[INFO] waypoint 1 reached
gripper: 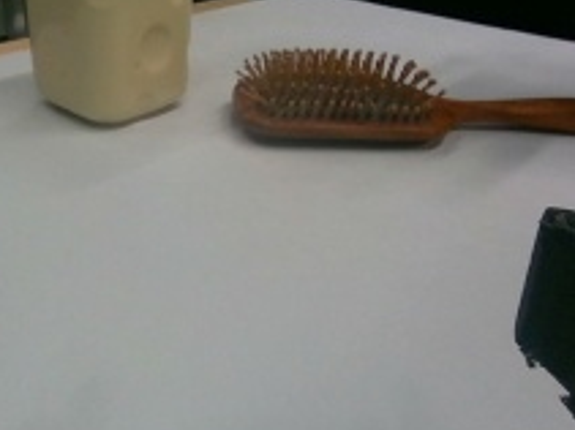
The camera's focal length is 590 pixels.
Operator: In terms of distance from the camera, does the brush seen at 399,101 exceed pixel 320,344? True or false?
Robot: true
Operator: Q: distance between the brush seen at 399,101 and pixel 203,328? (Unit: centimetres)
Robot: 21.1
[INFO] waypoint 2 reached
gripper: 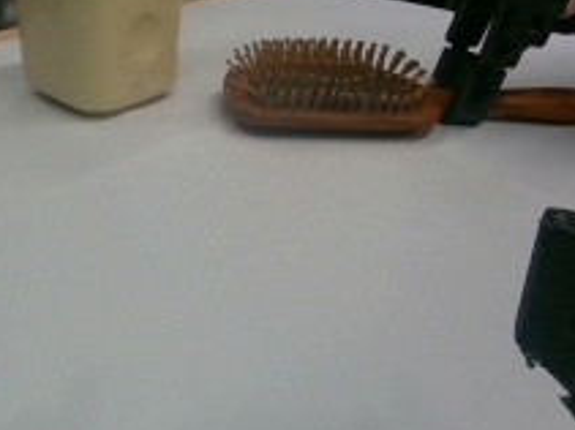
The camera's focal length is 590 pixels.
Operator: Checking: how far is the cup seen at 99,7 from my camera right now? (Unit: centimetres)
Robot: 30.9
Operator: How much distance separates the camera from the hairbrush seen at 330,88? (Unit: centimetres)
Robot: 36.2
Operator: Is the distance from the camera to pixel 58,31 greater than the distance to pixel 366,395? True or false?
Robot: true
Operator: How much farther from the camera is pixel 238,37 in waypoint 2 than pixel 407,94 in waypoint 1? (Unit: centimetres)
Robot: 14.9
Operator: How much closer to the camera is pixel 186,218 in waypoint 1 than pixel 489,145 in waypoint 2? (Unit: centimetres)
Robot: 9.9
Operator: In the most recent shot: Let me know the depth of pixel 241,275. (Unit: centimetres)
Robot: 23.9
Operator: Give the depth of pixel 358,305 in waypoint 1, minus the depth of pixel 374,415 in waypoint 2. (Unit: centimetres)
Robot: 4.8
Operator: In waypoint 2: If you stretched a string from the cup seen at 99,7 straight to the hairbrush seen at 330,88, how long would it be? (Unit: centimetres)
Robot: 14.3
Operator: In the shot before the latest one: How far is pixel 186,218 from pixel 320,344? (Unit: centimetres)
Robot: 9.4
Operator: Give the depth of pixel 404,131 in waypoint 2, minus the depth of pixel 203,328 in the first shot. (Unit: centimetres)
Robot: 16.6
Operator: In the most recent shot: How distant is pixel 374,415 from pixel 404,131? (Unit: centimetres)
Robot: 22.4
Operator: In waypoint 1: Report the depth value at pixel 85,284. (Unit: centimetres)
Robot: 22.6
